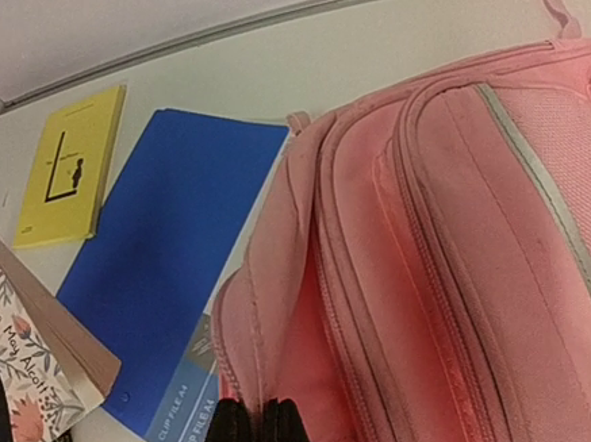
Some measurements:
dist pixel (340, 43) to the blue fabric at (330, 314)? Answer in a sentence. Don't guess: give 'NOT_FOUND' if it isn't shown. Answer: NOT_FOUND
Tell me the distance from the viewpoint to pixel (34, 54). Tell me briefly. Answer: 64 centimetres.
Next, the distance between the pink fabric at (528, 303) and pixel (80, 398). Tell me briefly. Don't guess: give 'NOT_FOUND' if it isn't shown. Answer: approx 25 centimetres
